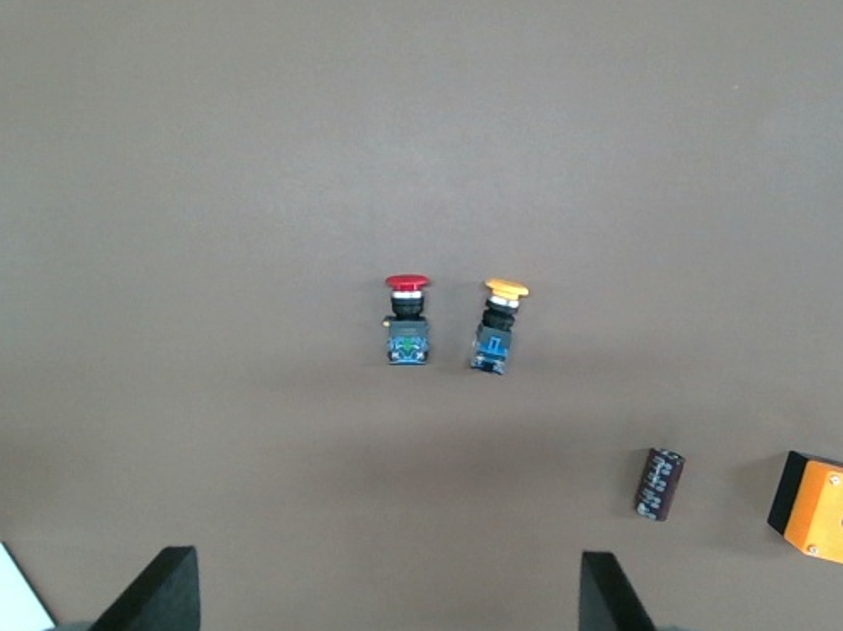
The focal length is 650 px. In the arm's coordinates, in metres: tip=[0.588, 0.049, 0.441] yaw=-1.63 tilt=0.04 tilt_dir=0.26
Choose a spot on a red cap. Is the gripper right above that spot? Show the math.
Red cap: at (397, 281)
Where the gripper would land: (427, 359)
Offset right in the picture ≈ -0.025 m
Offset up in the picture ≈ 0.070 m
Picture right, in the arm's axes = (cos(yaw), sin(yaw)) = (cos(-1.63), sin(-1.63)) = (-0.059, -0.998)
Picture up, in the arm's axes = (-sin(yaw), cos(yaw)) = (0.998, -0.059)
Move = offset right × picture right + offset up × picture up = -0.025 × (-0.059, -0.998) + 0.070 × (0.998, -0.059) = (0.071, 0.021) m
New position = tip + move = (0.588, 0.049) + (0.071, 0.021) = (0.659, 0.070) m
Length of the move = √(0.071² + 0.021²) = 0.074 m
Lined up (within 0.02 m)? 0.074 ≥ 0.02, so no
